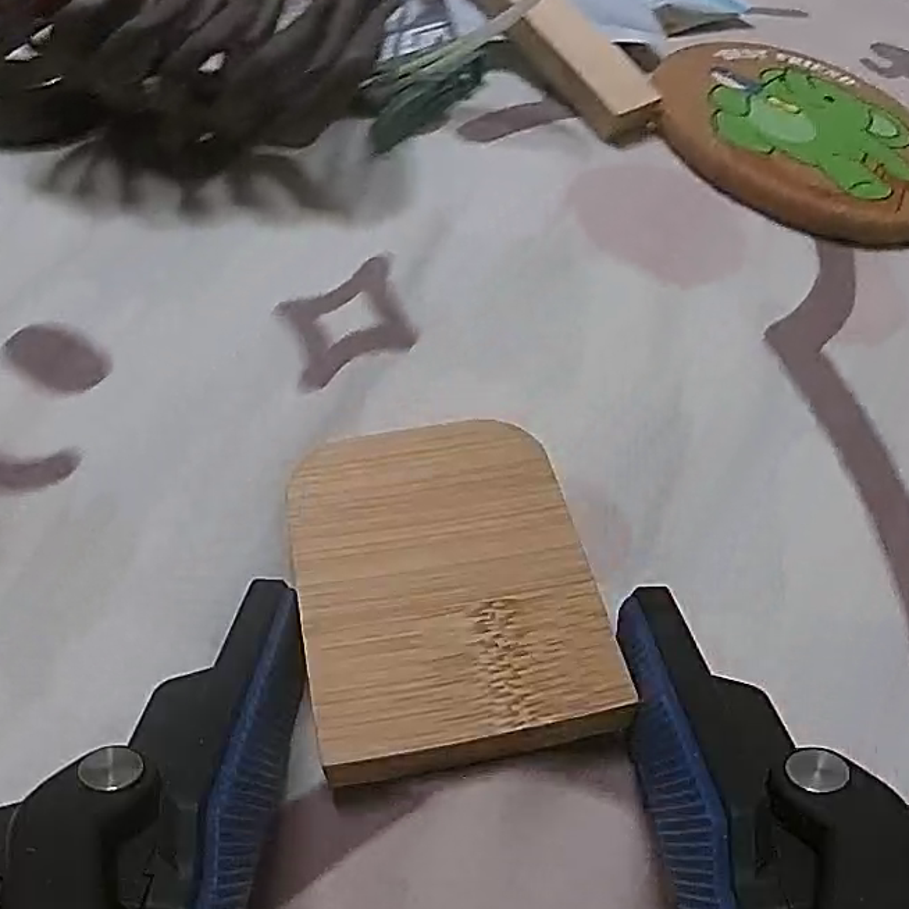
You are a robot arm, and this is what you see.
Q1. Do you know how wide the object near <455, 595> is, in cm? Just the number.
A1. 4.0

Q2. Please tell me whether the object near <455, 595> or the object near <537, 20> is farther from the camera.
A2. object near <537, 20>

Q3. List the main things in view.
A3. wooden board, wooden block, round brown item with green cartoon, dark bundle, patterned cloth, gripper jaws

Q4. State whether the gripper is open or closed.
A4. open

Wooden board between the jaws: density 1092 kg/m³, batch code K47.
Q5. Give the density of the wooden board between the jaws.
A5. The density of the wooden board is 1092 kg/m³.

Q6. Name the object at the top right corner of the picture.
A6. round brown item with a green cartoon

